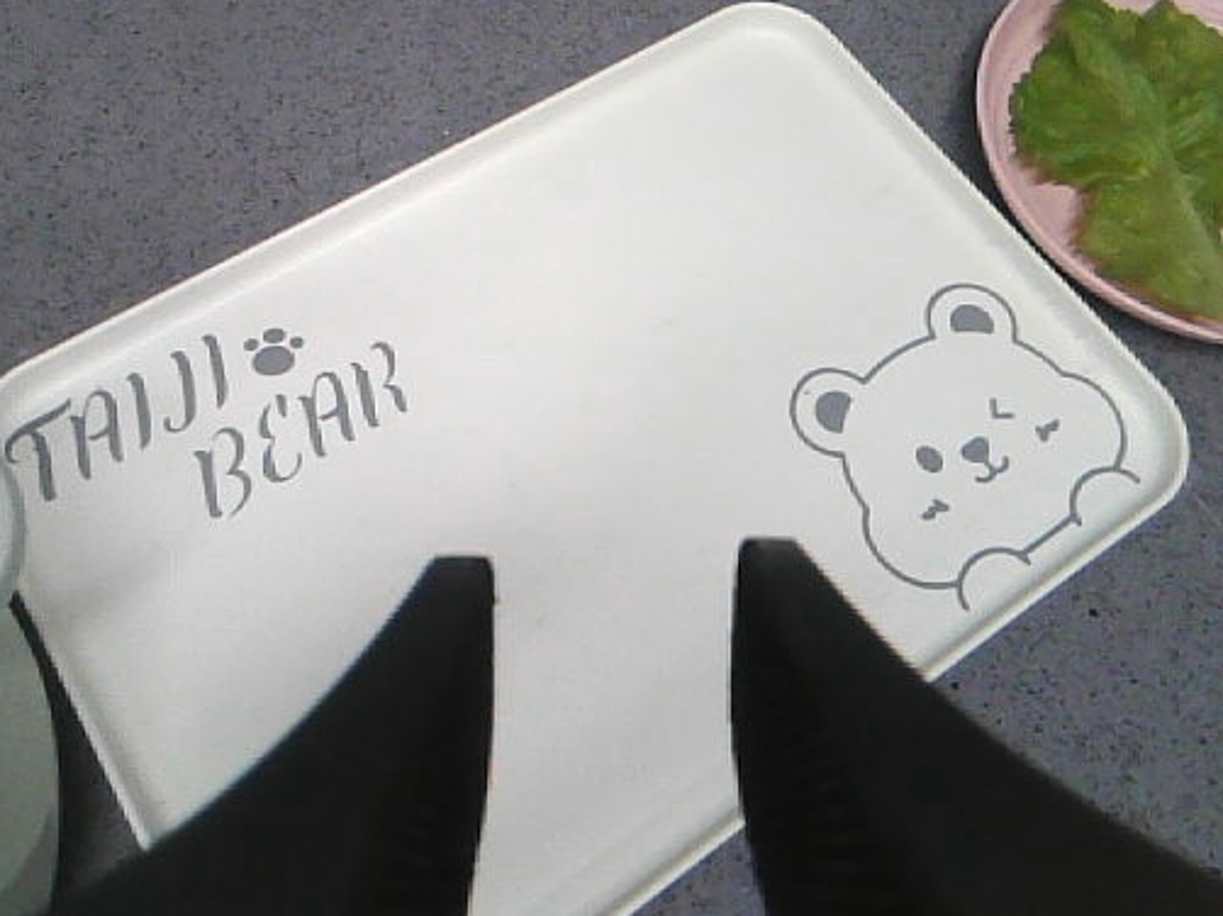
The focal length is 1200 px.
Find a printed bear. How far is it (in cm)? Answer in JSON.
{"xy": [970, 447], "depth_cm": 43.9}
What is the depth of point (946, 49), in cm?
52.7
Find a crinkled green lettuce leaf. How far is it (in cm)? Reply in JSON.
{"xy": [1151, 108], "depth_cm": 48.9}
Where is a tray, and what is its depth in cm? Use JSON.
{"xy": [700, 308], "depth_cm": 45.6}
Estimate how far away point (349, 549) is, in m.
0.407
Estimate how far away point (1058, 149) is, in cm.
48.9
